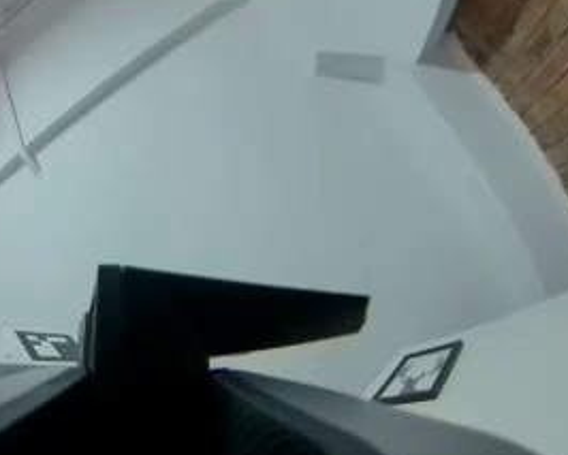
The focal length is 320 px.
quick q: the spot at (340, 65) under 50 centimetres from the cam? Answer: no
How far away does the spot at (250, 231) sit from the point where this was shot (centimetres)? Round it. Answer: I'd say 108 centimetres.
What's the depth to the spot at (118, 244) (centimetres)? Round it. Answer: That's 109 centimetres.
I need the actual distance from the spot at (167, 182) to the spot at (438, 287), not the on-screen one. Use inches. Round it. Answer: Approximately 38 inches.
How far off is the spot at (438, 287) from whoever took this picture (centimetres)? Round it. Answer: 102 centimetres, roughly.
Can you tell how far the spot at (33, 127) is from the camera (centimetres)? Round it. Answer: That's 113 centimetres.
